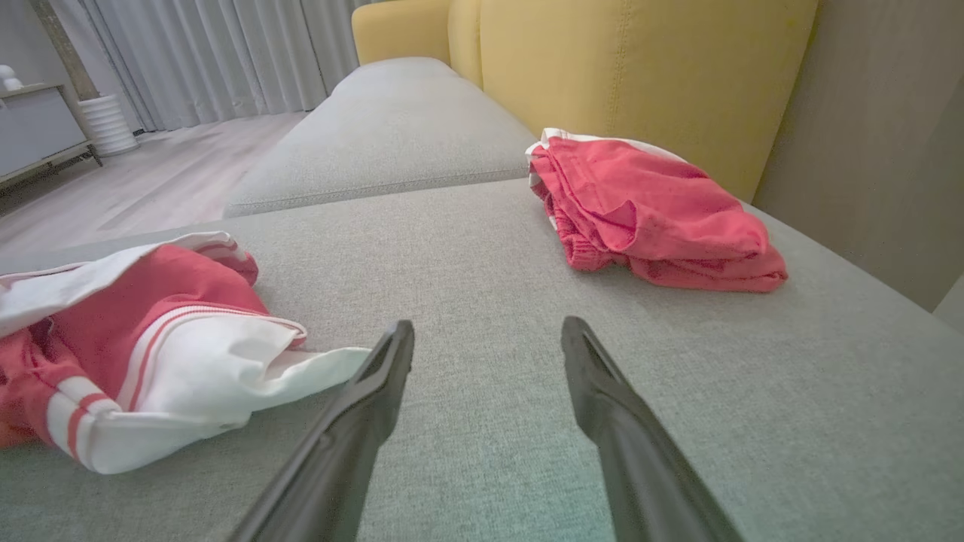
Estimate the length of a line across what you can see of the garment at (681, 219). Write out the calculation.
Physical size ~ 17.4 cm
Opposite edges: (533, 191), (767, 235)
Size in pixels = sqrt((767 - 533)**2 + (235 - 191)**2) = 238 px
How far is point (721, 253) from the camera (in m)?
0.205
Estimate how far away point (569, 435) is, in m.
0.160
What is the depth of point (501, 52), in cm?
102.6
